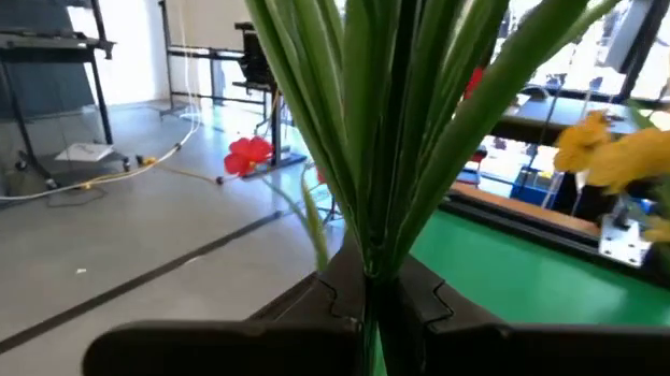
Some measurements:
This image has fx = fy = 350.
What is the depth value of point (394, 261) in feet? 0.3 ft
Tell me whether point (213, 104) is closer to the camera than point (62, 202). Nope
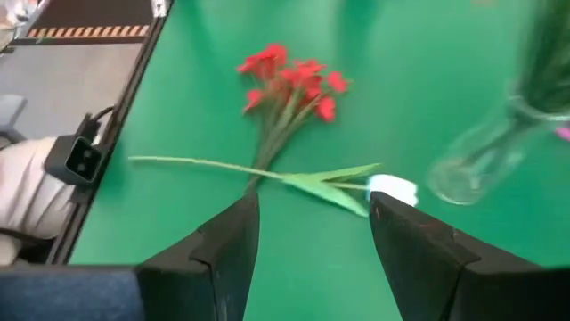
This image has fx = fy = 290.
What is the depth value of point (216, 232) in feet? 0.2 ft
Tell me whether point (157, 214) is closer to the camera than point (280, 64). Yep
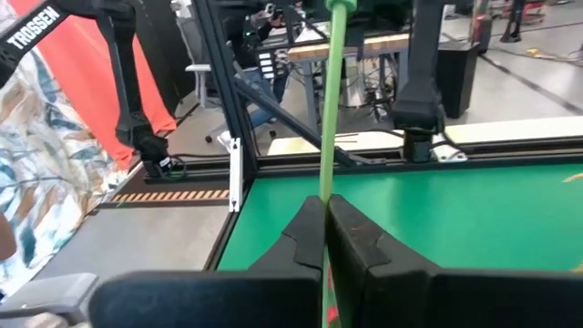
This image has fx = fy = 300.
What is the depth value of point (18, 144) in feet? 5.5 ft
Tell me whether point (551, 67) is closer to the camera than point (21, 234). Nope
